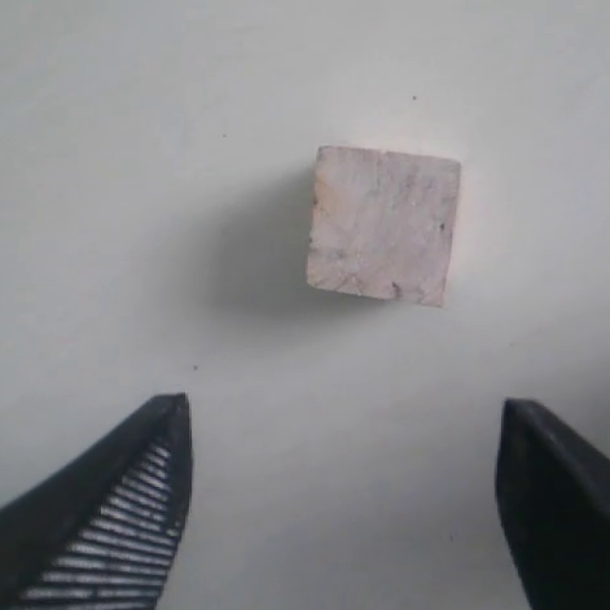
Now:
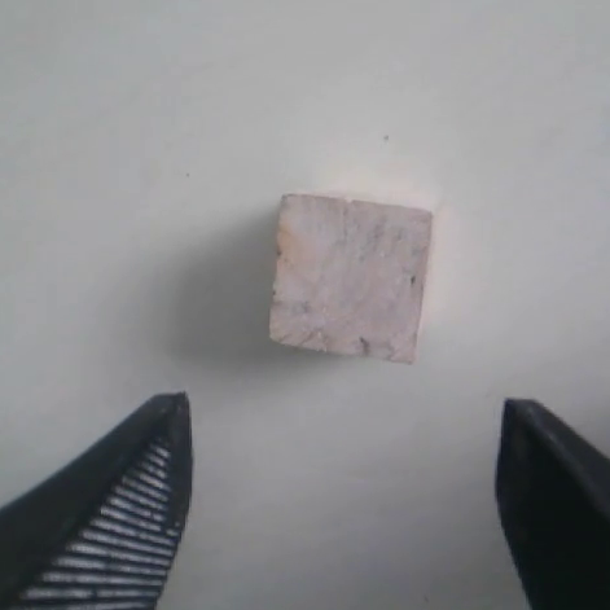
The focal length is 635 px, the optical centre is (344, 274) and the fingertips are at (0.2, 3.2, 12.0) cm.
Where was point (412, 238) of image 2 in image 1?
[442, 188]
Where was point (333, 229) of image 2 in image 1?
[367, 180]
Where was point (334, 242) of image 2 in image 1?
[368, 192]
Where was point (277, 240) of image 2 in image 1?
[314, 190]
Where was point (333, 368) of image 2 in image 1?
[367, 311]
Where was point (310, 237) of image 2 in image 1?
[345, 187]
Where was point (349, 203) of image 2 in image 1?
[382, 155]
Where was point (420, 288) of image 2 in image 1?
[449, 235]
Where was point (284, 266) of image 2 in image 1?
[320, 214]
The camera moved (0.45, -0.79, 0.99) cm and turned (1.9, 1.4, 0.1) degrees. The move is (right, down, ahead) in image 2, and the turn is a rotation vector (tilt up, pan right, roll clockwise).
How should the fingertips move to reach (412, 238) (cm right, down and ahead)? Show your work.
In image 1: (442, 188)
Lens distortion: small
Without the rotation = (442, 188) rotated by (-1.9, -1.4, -0.1) degrees = (426, 209)
Shift in y = 209 - 238 = -29 px
Pixels from centre = 209 - 274 = -65 px
Depth = (focal length · move down - pixels from centre · move ahead) / shift = (635 · (-0.79) - (-65) · 0.99) / (-29) = (-501.65 - (-64.35)) / (-29) = -437.3 / (-29) = 15.1 cm
Right of the camera = (x - centre x) · depth / focal length = (412 - 344) · 15.1 / 635 = 1.6 cm
Down from the camera = (y - centre y) · depth / focal length = (238 - 274) · 15.1 / 635 = -0.9 cm
Offset = (right, down, depth) - fingertips = (1.6, -0.9, 15.1) - (0.2, 3.2, 12.0) = (1.4, -4.1, 3.1) cm
Would closing now pinch that exact spot? no
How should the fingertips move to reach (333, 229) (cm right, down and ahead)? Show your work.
In image 1: (367, 180)
Lens distortion: small
Without the rotation = (367, 180) rotated by (-1.9, -1.4, -0.1) degrees = (351, 201)
Shift in y = 201 - 229 = -28 px
Pixels from centre = 201 - 274 = -73 px
Depth = (focal length · move down - pixels from centre · move ahead) / shift = (635 · (-0.79) - (-73) · 0.99) / (-28) = (-501.65 - (-72.27)) / (-28) = -429.38 / (-28) = 15.3 cm
Right of the camera = (x - centre x) · depth / focal length = (333 - 344) · 15.3 / 635 = -0.3 cm
Down from the camera = (y - centre y) · depth / focal length = (229 - 274) · 15.3 / 635 = -1.1 cm
Offset = (right, down, depth) - fingertips = (-0.3, -1.1, 15.3) - (0.2, 3.2, 12.0) = (-0.5, -4.3, 3.3) cm
Would closing now pinch that exact spot? no
